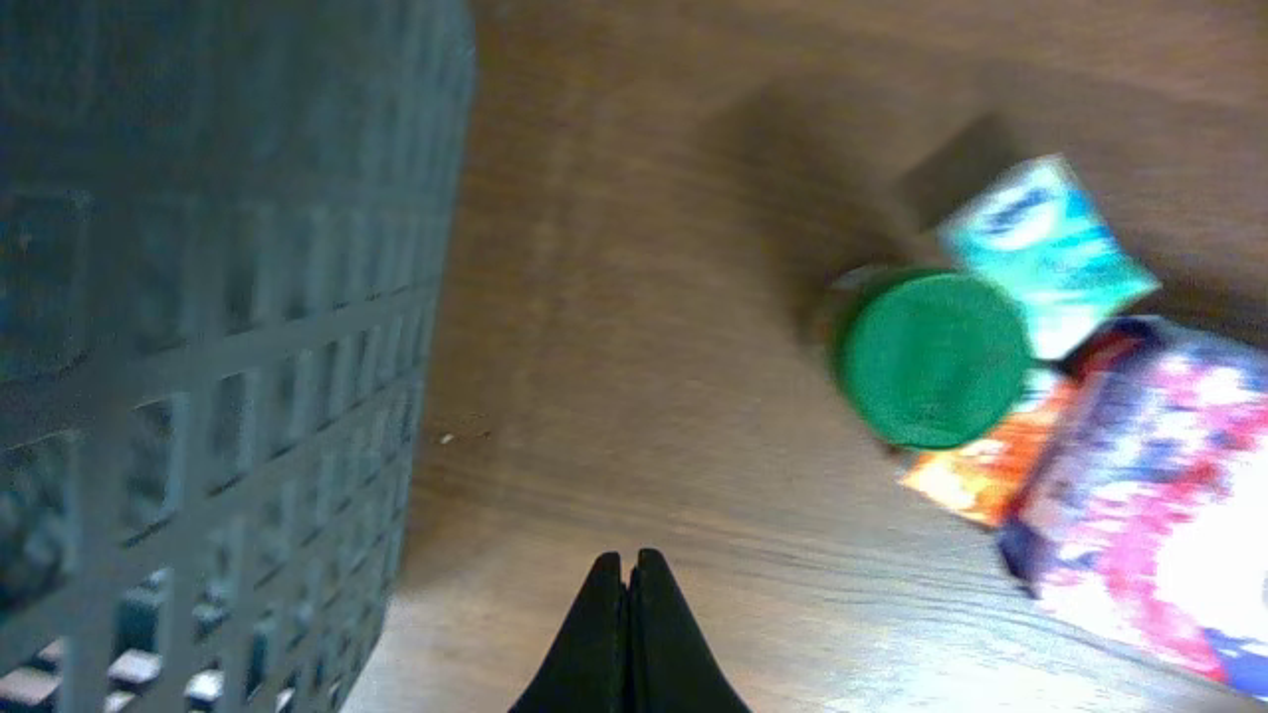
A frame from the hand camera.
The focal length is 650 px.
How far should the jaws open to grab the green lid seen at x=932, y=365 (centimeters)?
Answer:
6.5
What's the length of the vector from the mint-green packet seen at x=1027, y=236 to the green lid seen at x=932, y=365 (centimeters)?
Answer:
8.9
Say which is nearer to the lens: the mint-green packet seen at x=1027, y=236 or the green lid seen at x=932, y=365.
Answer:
green lid
